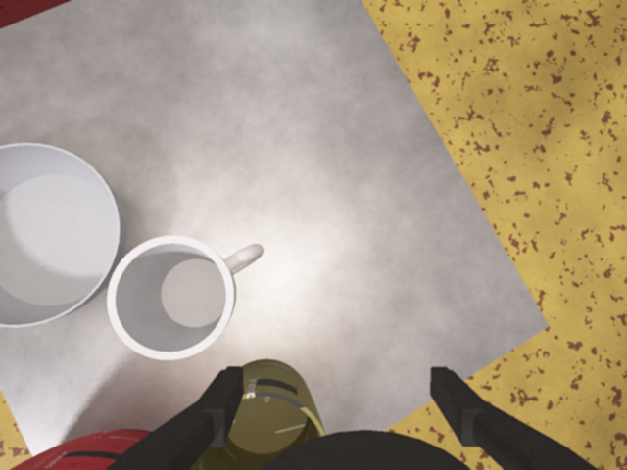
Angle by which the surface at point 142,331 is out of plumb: 3 deg
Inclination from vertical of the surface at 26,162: 17 deg
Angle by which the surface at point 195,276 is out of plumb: 90 deg
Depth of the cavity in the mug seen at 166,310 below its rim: 74 mm
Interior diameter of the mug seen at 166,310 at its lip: 69 mm
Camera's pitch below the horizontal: 82 deg
